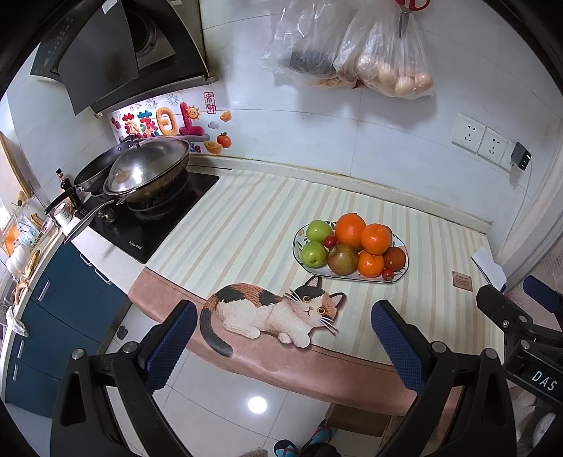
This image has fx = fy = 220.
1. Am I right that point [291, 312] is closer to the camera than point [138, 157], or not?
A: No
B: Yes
B
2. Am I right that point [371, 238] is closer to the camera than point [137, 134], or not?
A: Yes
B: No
A
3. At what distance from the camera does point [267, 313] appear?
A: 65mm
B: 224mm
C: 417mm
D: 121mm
C
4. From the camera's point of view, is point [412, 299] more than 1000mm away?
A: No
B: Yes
A
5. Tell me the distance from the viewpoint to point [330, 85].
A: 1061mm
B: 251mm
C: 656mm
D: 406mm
D
